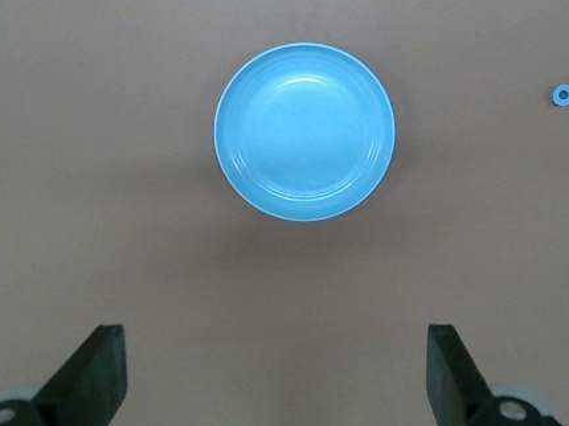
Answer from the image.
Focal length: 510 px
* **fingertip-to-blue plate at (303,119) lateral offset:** Right: 0.1 inches
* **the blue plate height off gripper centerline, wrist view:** Up: 2.0 inches
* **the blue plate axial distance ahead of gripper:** 16.4 inches
